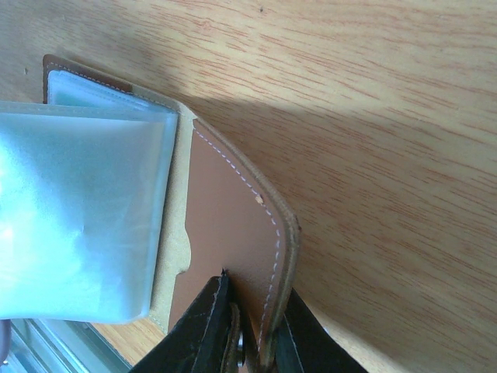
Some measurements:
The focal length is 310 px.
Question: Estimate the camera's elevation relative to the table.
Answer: The camera is at 8.6cm.

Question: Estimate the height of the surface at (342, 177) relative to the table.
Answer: It's 0.0cm up.

